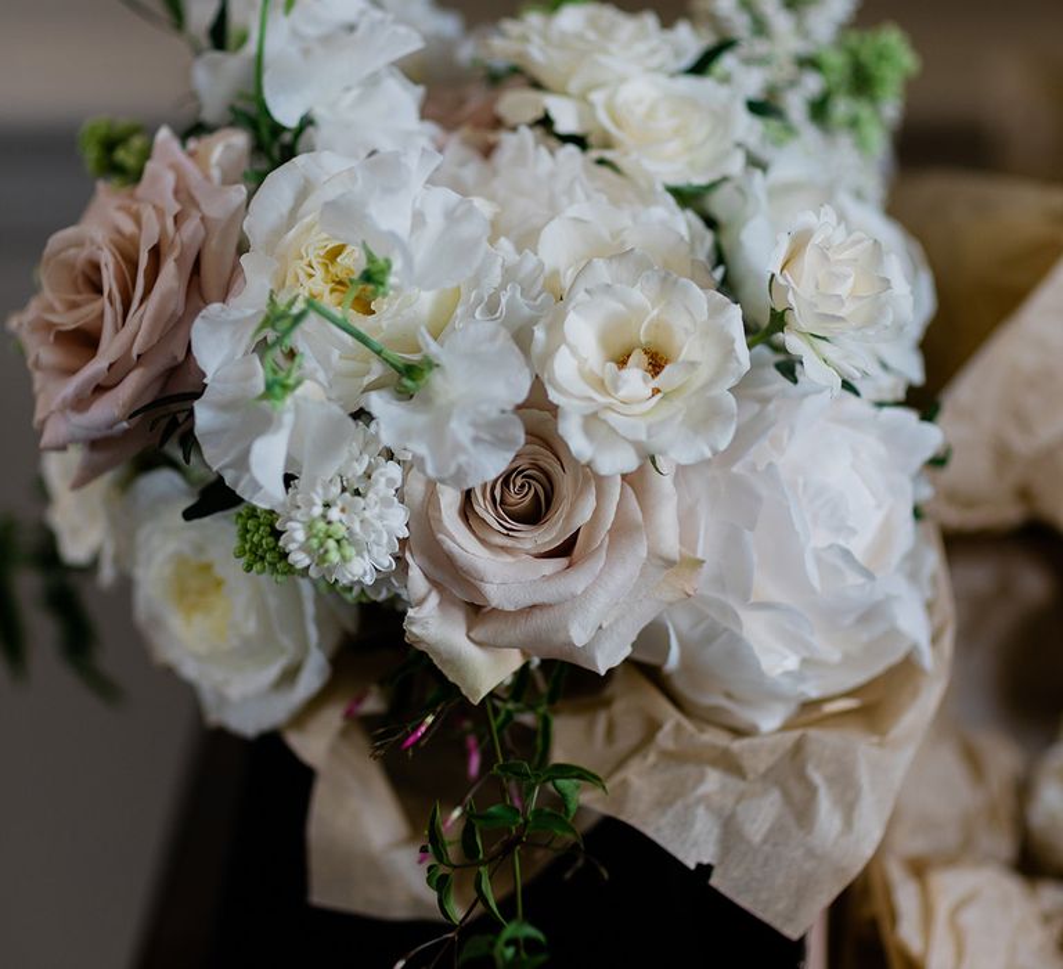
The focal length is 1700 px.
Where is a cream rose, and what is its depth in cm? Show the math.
Location: (132, 298)
Edge pixels: (54, 447), (229, 132)
Size in the image = √((229 − 54)² + (447 − 132)²) = 360 px
Actual size ≈ 10.5 cm
Depth = focal length × actual size ÷ size in the image = 1700 × 10.5 ÷ 360 = 49.6 cm
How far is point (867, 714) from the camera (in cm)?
54.7
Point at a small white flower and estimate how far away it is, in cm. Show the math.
Location: (224, 615)
Edge pixels: (130, 493), (296, 712)
Size in the image = √((296 − 130)² + (712 − 493)²) = 275 px
Actual size ≈ 9.0 cm
Depth = focal length × actual size ÷ size in the image = 1700 × 9.0 ÷ 275 = 55.6 cm
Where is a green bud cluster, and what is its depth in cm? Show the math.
Location: (864, 82)
Edge pixels: (847, 130), (886, 25)
Size in the image = √((886 − 847)² + (130 − 25)²) = 112 px
Actual size ≈ 4.7 cm
Depth = focal length × actual size ÷ size in the image = 1700 × 4.7 ÷ 112 = 71.3 cm
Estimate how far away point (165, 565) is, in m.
0.560
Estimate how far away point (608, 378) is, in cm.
44.3
